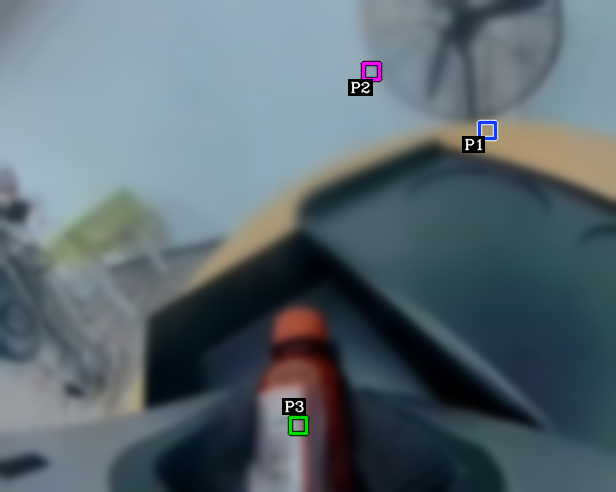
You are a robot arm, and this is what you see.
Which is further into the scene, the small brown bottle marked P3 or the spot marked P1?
the spot marked P1
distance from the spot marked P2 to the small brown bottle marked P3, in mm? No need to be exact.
1449 mm
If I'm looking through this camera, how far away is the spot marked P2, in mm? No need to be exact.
1115 mm
